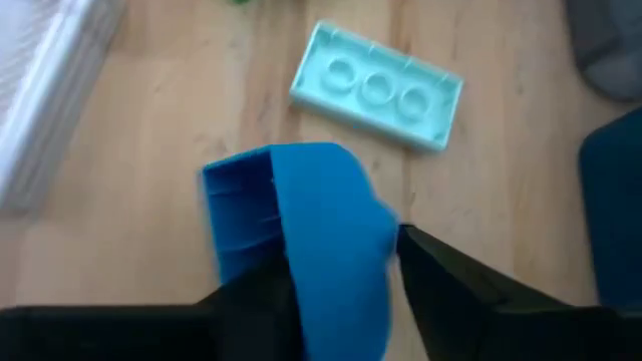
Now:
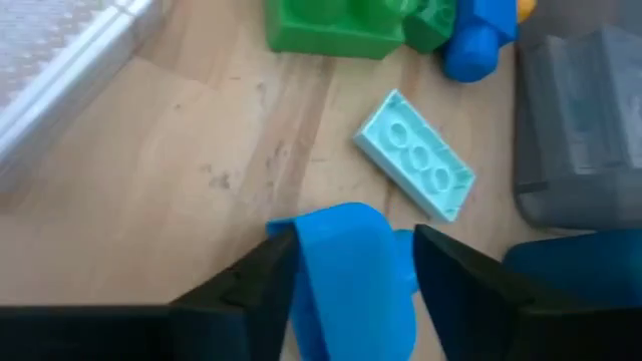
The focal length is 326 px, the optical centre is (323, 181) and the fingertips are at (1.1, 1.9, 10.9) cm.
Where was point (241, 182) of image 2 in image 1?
[237, 142]
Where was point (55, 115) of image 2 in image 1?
[47, 126]
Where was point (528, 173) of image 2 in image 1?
[591, 33]
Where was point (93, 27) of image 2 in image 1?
[50, 34]
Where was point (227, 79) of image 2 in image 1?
[197, 47]
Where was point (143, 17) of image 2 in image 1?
[94, 12]
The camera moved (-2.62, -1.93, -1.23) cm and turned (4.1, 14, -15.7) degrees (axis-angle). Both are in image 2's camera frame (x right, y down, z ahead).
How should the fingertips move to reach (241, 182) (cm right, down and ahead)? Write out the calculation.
Match in image 1: (237, 142)
Lens distortion: small
Corrected for the turn = (237, 142) rotated by (-4.1, -14, 15.7) degrees = (159, 127)
Shift in x = 159 − 241 = -82 px
Pixels from centre = 159 − 323 = -164 px
Depth = (focal length × move right − pixels from centre × move ahead) / shift = (326 × (-2.62) − (-164) × (-1.23)) / (-82) = (-854.12 − 201.72) / (-82) = -1055.84 / (-82) = 12.9 cm
Right of the camera = (x − centre x) × depth / focal length = (241 − 323) × 12.9 / 326 = -3.2 cm
Down from the camera = (y − centre y) × depth / focal length = (182 − 181) × 12.9 / 326 = 0.0 cm
From the fingertips = (right, down, depth) − fingertips = (-3.2, 0.0, 12.9) − (1.1, 1.9, 10.9) = (-4.3, -1.9, 2.0) cm
Would closing now pinch that exact spot? no
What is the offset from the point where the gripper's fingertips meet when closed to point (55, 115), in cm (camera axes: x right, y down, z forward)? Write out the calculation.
Match in image 1: (47, 126)
Lens distortion: small
Corrected for the turn = (47, 126) rotated by (-4.1, -14, 15.7) degrees = (-87, 33)
Shift in x = -87 − 55 = -142 px
Pixels from centre = -87 − 323 = -410 px
Depth = (focal length × move right − pixels from centre × move ahead) / shift = (326 × (-2.62) − (-410) × (-1.23)) / (-142) = (-854.12 − 504.3) / (-142) = -1358.42 / (-142) = 9.6 cm
Right of the camera = (x − centre x) × depth / focal length = (55 − 323) × 9.6 / 326 = -7.9 cm
Down from the camera = (y − centre y) × depth / focal length = (115 − 181) × 9.6 / 326 = -1.9 cm
From the fingertips = (right, down, depth) − fingertips = (-7.9, -1.9, 9.6) − (1.1, 1.9, 10.9) = (-9.0, -3.8, -1.3) cm
Would closing now pinch that exact spot? no
